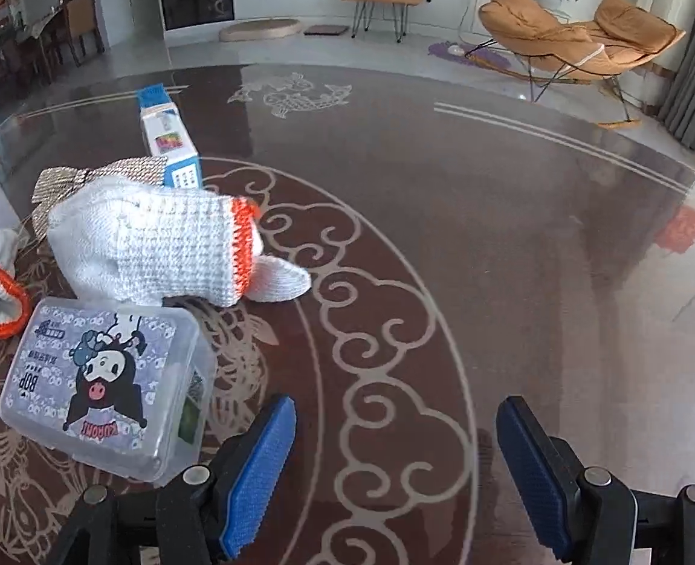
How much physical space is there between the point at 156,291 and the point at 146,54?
3393mm

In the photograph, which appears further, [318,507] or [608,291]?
[608,291]

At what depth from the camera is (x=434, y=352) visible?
0.143 meters

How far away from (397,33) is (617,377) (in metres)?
2.580

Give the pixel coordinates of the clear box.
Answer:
(107, 386)

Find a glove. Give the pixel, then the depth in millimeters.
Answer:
(156, 247), 116 millimeters

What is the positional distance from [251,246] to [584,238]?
17.9 centimetres

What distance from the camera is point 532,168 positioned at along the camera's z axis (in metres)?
0.225

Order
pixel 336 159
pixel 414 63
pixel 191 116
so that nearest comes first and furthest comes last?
pixel 336 159 < pixel 191 116 < pixel 414 63

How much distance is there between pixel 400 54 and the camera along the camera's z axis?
5.848 feet

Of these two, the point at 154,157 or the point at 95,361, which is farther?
the point at 154,157

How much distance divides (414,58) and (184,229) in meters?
2.058

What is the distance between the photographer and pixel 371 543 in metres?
0.100

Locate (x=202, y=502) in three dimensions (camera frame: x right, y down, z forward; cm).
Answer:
(-3.4, 4.7, 6.8)

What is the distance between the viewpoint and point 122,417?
0.095 meters

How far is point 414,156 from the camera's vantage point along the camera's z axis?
0.229 meters

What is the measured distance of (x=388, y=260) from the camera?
17.4 cm

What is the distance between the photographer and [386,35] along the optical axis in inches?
80.20

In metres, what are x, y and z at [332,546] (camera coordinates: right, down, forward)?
(-0.007, 0.086, 0.100)
